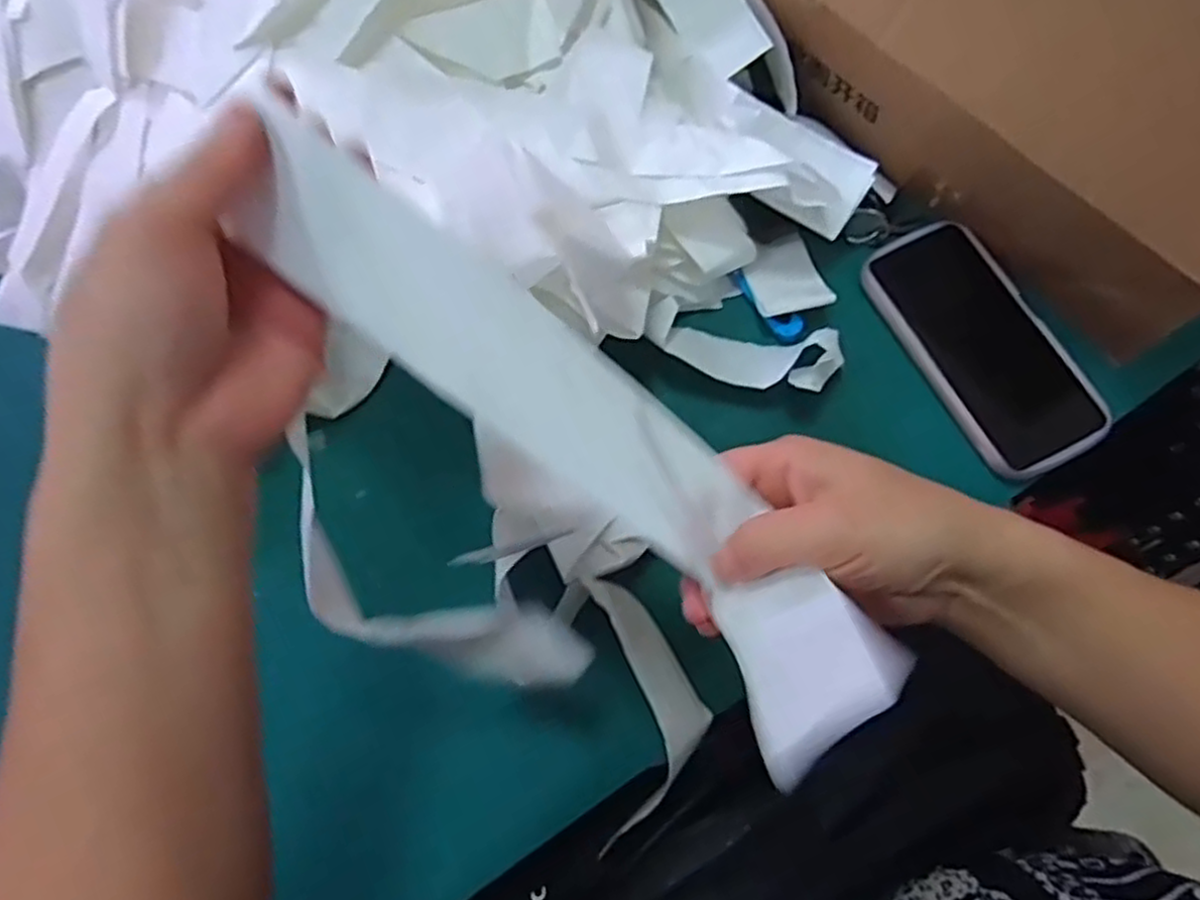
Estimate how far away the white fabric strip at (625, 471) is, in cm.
24.3
